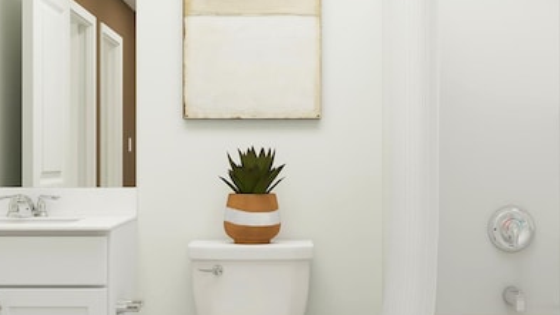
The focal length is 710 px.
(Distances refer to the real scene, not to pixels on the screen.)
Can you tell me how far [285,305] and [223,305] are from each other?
21cm

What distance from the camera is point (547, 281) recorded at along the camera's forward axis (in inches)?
98.0

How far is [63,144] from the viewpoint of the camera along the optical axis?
256 centimetres

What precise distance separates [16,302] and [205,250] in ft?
1.98

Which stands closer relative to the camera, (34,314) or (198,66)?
(34,314)

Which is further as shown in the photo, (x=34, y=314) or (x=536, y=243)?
(x=536, y=243)

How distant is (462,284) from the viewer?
2.51 metres

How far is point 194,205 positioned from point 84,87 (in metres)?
0.58

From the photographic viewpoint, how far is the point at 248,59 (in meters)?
2.55

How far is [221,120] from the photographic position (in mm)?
2557

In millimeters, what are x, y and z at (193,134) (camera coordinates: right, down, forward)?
(-312, -82, 2562)

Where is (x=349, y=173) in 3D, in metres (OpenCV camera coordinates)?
(0.25, 0.06, 2.56)

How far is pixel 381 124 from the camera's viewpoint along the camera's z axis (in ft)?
8.43

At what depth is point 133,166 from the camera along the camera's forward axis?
2.59 m

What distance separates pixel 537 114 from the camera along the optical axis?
2497 mm

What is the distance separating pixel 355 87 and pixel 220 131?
0.51 m

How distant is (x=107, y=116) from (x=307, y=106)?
72 cm

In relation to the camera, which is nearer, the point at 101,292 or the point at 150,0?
the point at 101,292

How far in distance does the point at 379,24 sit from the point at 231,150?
27.4 inches

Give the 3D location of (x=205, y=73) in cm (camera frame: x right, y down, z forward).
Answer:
(-26, -30, 254)

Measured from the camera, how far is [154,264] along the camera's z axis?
2554 mm
